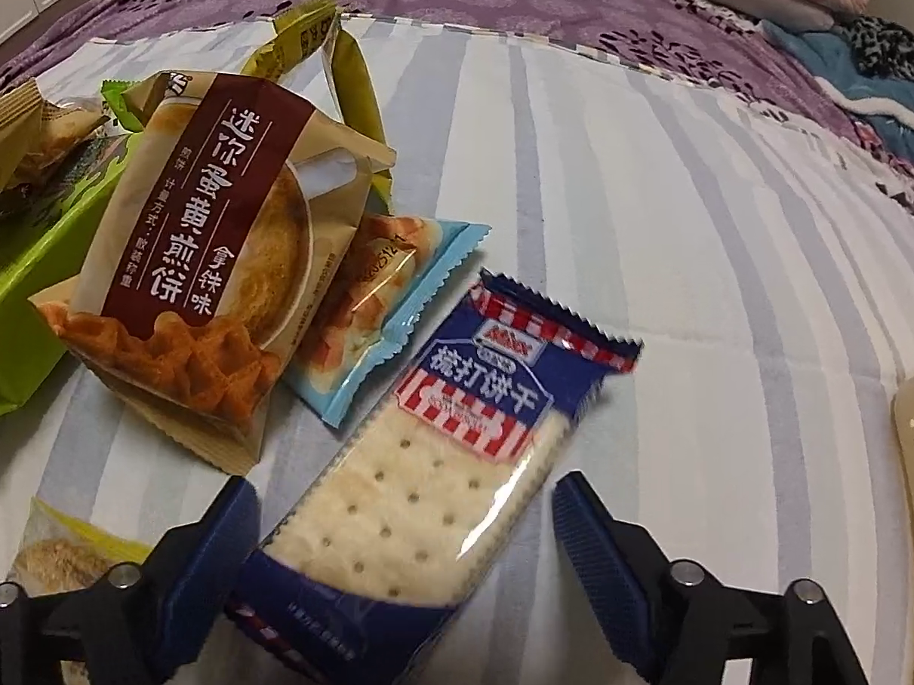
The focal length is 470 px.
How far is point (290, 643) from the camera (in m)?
0.089
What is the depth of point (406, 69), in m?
0.260
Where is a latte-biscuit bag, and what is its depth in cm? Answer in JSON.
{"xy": [229, 225], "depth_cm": 10.3}
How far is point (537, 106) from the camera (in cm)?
23.3
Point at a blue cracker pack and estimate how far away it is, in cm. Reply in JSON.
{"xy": [392, 538], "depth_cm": 9.9}
